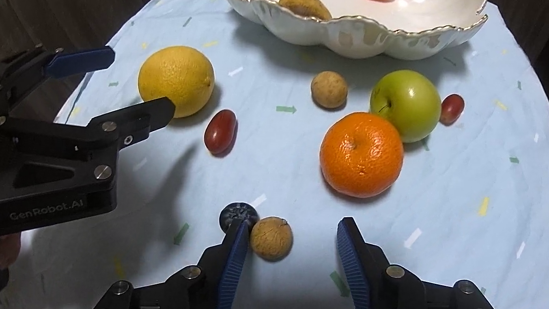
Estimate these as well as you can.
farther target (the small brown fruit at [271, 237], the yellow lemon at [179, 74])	The yellow lemon
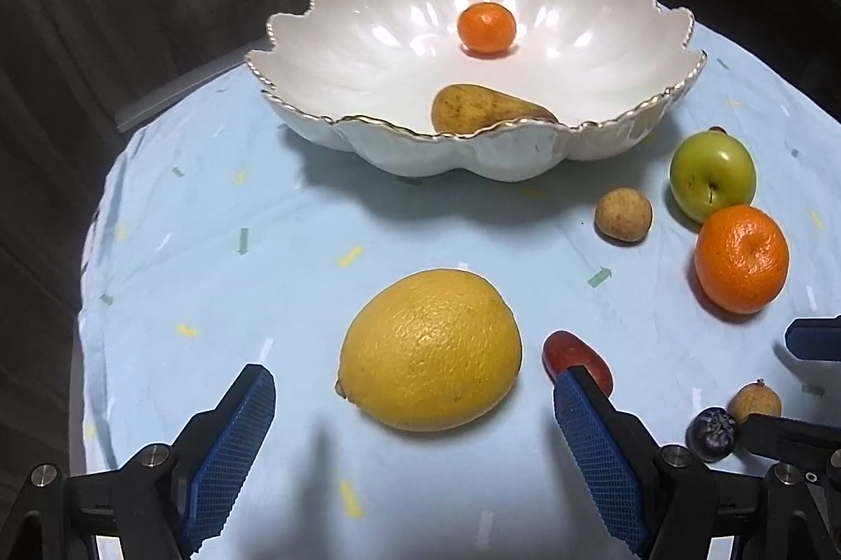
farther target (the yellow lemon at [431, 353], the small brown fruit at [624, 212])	The small brown fruit
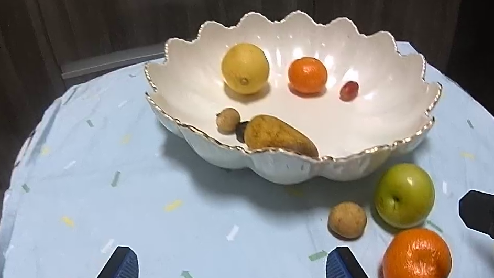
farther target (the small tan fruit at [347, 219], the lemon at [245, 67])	The lemon
